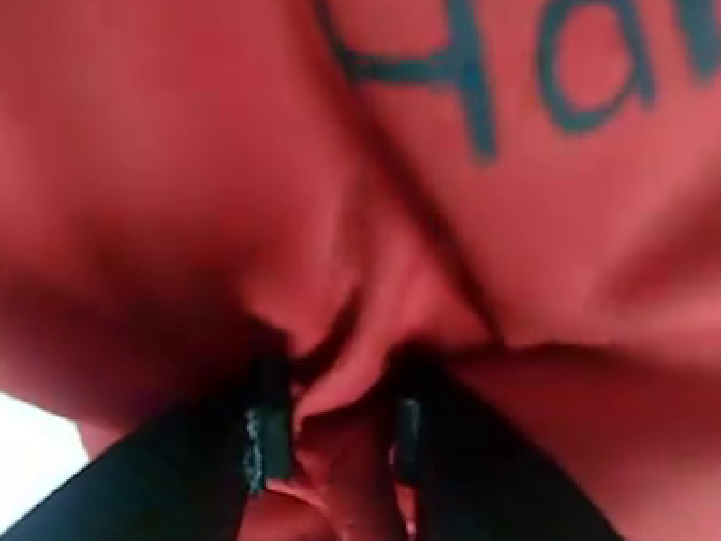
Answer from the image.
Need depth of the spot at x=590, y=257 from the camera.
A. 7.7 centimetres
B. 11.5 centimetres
B
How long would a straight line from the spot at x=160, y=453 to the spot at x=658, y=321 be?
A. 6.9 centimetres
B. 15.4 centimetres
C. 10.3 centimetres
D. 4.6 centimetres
A
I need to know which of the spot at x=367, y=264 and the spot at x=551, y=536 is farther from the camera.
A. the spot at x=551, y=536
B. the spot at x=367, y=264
B
